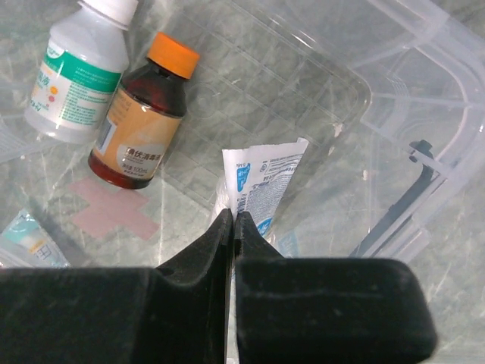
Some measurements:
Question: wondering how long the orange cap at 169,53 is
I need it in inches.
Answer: Approximately 1.1 inches

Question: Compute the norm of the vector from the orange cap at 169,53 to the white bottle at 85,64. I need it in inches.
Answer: Approximately 2.0 inches

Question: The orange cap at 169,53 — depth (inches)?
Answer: Approximately 6.8 inches

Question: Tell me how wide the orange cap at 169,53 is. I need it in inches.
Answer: Approximately 0.6 inches

